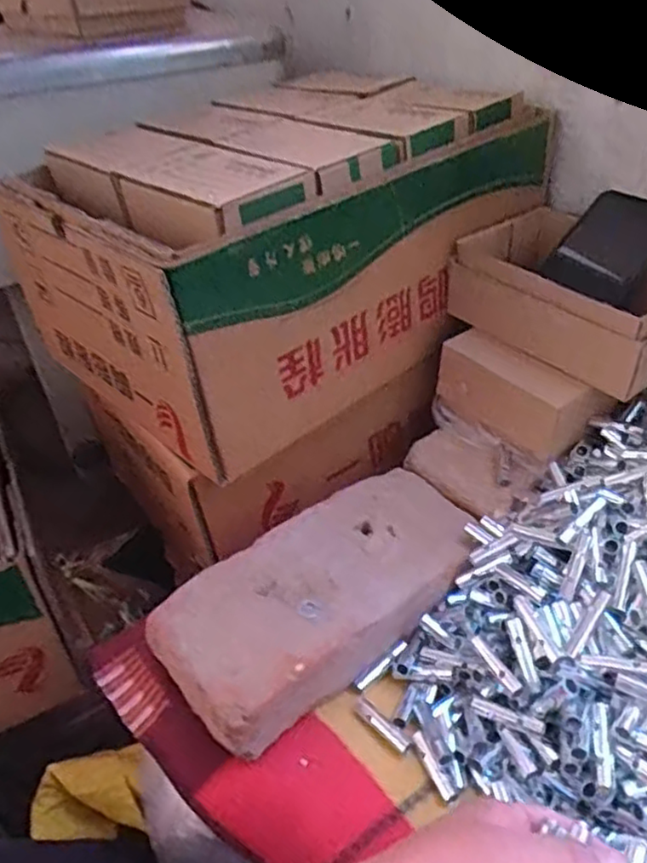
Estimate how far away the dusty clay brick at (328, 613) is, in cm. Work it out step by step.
Endpoints: (184, 698), (445, 497)
Physical size ≈ 23.0 cm
Size in pixels = √((445 - 184)² + (698 - 497)²) = 329 px
Focal length ≈ 670 px
Distance = focal length × physical size / size in pixels = 670 × 23.0 / 329 = 46.8 cm
